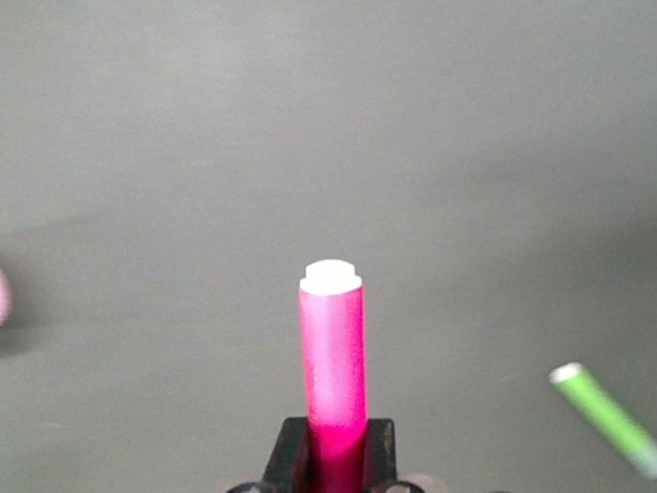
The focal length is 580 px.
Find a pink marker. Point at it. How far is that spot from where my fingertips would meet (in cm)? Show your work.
Where the fingertips would meet: pixel (340, 477), depth ≈ 16.4 cm
Pink marker: pixel (333, 359), depth ≈ 14.0 cm
Ahead = object depth - fingertip depth = 14.0 - 16.4 = -2.4 cm
Right of the fingertips ≈ 0.0 cm
Down from the fingertips ≈ -3.8 cm
Total distance = sqrt(ahead^2 + right^2 + down^2) = sqrt((-2.4)^2 + 0.0^2 + (-3.8)^2) = 4.5 cm
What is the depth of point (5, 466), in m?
0.512
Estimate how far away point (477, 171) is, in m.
0.419
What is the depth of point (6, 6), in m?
0.399
